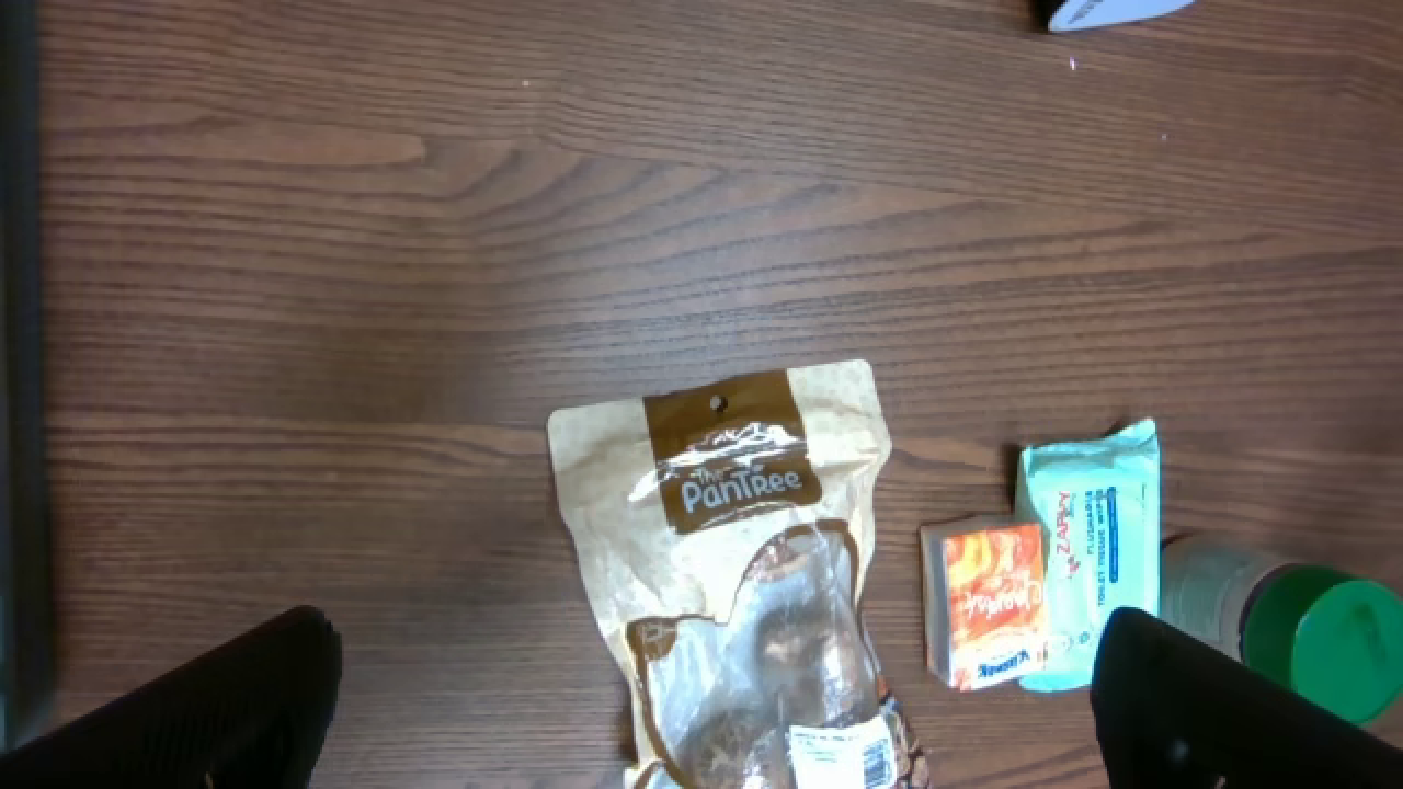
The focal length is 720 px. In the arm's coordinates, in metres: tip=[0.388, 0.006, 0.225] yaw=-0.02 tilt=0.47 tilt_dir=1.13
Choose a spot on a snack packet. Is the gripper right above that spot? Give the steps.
Snack packet: at (713, 474)
Where the gripper would land: (599, 458)
Error right in the picture ≈ 0.048 m
Error up in the picture ≈ -0.006 m
Picture right, in the arm's axes = (cos(yaw), sin(yaw)) = (cos(-0.02), sin(-0.02)) = (1.000, -0.020)
Picture up, in the arm's axes = (-sin(yaw), cos(yaw)) = (0.020, 1.000)
Move = error right * picture right + error up * picture up = 0.048 * (1.000, -0.020) + (-0.006) * (0.020, 1.000) = (0.048, -0.007) m
Target = tip + move = (0.388, 0.006) + (0.048, -0.007) = (0.436, -0.001) m
Distance to move = sqrt(0.048^2 + (-0.007)^2) = 0.049 m
Lined up (within 0.02 m)? 0.049 >= 0.02, so no
